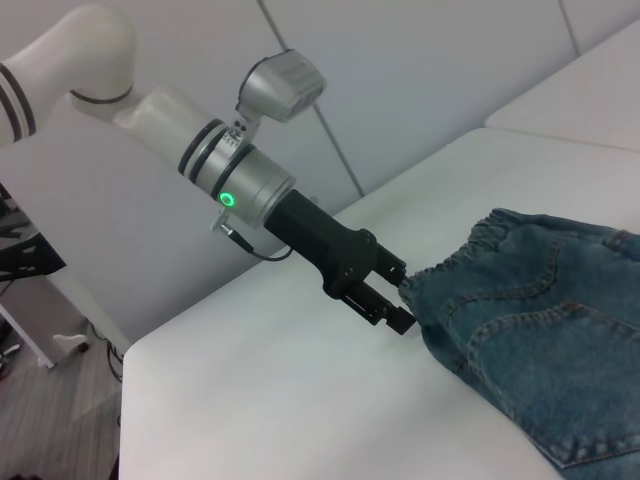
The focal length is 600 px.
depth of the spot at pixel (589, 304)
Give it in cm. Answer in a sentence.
Relative to the camera, the spot at pixel (589, 304) sits at a depth of 43.4 cm.
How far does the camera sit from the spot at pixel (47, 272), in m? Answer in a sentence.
In camera coordinates, the spot at pixel (47, 272) has a depth of 1.630 m.
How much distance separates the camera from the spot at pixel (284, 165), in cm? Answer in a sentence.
The spot at pixel (284, 165) sits 86.0 cm from the camera.
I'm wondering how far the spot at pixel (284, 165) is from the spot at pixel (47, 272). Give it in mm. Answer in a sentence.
The actual distance between the spot at pixel (47, 272) and the spot at pixel (284, 165) is close to 1048 mm.
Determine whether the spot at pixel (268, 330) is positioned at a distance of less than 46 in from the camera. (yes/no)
Yes
